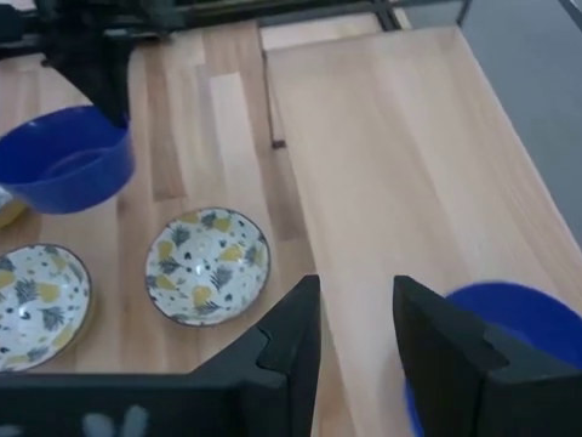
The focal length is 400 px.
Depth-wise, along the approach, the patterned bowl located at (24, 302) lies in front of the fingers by 25.0cm.
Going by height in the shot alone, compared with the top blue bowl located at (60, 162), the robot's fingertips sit lower.
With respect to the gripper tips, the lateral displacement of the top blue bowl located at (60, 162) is 26.1cm to the left.
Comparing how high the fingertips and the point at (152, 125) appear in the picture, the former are lower.
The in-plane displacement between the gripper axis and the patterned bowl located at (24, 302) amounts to 31.4cm to the left and 16.5cm down.
